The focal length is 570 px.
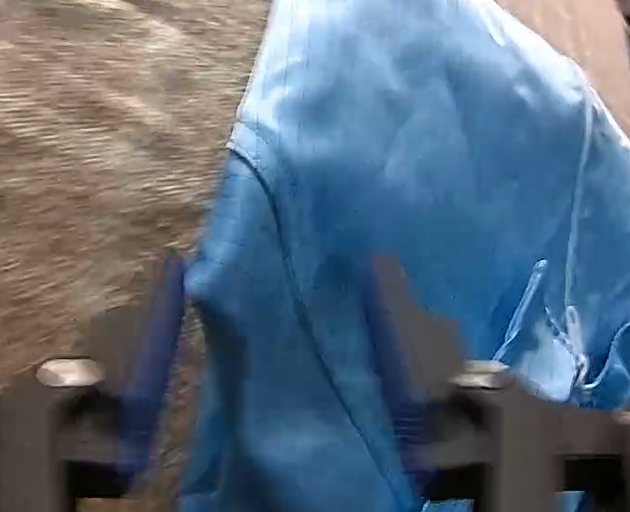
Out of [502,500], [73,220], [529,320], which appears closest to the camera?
[502,500]

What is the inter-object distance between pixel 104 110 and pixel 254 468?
10.2cm

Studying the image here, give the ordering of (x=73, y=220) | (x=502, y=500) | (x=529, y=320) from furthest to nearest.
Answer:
(x=529, y=320) → (x=73, y=220) → (x=502, y=500)

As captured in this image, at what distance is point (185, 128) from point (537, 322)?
0.151m

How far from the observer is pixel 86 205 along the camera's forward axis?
13.1 centimetres

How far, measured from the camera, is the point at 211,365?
0.468 feet

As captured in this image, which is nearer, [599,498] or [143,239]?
[599,498]

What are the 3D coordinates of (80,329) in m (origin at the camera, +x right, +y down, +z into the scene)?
(-0.055, 0.019, 0.126)

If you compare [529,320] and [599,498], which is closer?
[599,498]

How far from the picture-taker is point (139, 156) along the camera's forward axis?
0.467ft

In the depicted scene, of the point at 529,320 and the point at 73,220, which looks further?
the point at 529,320

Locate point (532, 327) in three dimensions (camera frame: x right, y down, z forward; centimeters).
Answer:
(8.4, 3.0, 20.8)

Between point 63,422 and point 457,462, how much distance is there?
0.054 meters

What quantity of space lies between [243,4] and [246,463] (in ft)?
0.470

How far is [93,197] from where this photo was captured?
133 millimetres

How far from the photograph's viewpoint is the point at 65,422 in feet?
0.239

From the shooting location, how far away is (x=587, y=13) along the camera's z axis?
44.4cm

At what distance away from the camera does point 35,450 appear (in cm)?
6.5

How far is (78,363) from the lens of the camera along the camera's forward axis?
0.083 m

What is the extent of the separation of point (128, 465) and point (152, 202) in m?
0.087

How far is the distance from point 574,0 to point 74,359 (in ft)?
1.625

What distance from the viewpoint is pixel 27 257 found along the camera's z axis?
0.390 ft

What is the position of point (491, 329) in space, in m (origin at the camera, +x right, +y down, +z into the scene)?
(0.065, 0.029, 0.201)
